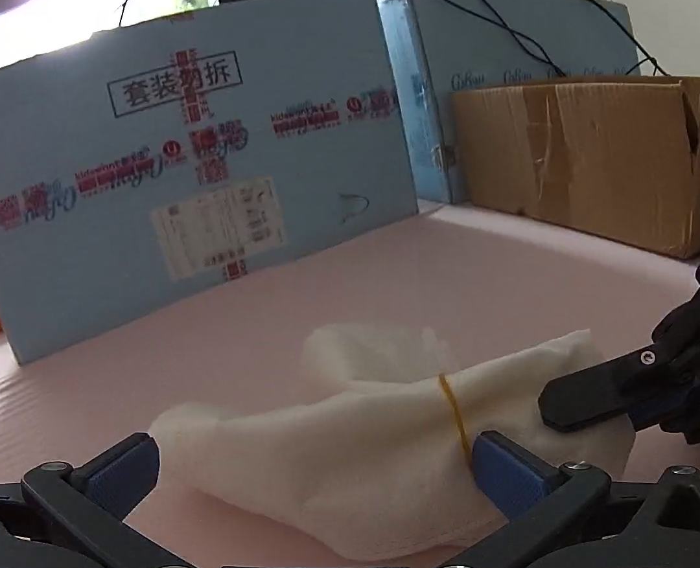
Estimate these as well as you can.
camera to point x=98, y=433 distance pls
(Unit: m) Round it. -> 0.26 meters
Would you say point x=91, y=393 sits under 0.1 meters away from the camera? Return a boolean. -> false
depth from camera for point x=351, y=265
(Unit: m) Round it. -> 0.45 meters
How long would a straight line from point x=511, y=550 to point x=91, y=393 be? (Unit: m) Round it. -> 0.33 meters
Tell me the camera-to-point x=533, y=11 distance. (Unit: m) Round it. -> 0.57 meters
